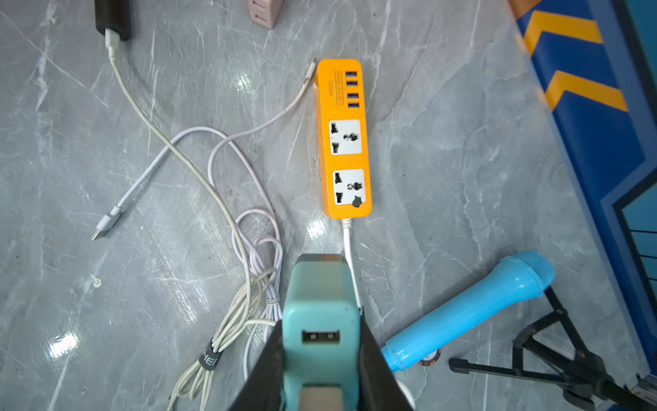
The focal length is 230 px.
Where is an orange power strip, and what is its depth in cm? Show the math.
Pixel: (338, 77)
Edges: (319, 140), (367, 136)
Size in the image = √((367 - 319)² + (140 - 136)²) = 48 px
True size ≈ 5.3 cm
Distance = focal length · true size / size in the image = 230 · 5.3 / 48 = 25.4 cm
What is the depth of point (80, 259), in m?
0.234
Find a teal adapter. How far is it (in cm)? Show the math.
Pixel: (320, 311)
Edges: (282, 333), (359, 331)
Size in the image = √((359 - 282)² + (333 - 331)²) = 77 px
True size ≈ 2.6 cm
Distance = focal length · true size / size in the image = 230 · 2.6 / 77 = 7.8 cm
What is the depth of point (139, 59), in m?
0.243
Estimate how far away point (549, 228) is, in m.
0.324
